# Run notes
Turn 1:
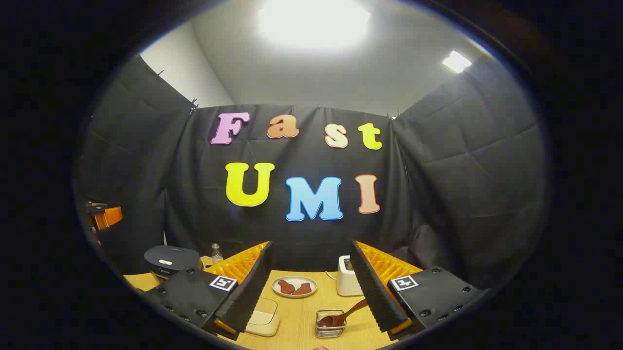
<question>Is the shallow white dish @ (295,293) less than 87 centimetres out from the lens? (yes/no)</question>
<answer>Yes.</answer>
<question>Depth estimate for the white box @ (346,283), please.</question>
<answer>About 44.0 centimetres.</answer>
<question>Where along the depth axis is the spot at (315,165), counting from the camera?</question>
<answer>About 106.6 centimetres.</answer>
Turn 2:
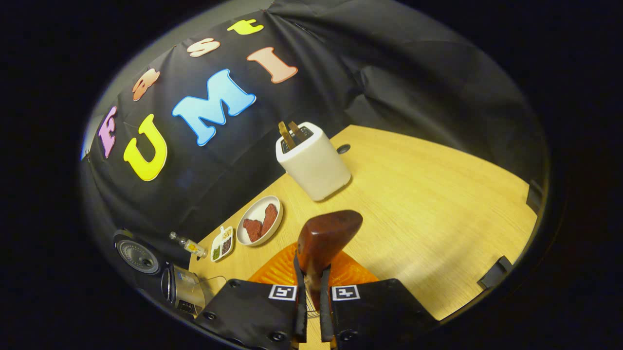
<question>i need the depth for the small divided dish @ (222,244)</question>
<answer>About 47.8 centimetres.</answer>
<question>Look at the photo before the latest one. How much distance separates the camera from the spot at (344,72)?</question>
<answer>About 181.7 centimetres.</answer>
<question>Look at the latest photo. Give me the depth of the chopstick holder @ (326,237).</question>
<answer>About 7.2 centimetres.</answer>
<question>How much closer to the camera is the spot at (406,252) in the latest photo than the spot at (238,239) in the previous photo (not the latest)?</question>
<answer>67.1 centimetres.</answer>
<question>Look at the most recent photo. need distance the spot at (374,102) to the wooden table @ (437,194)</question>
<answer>About 68.0 centimetres.</answer>
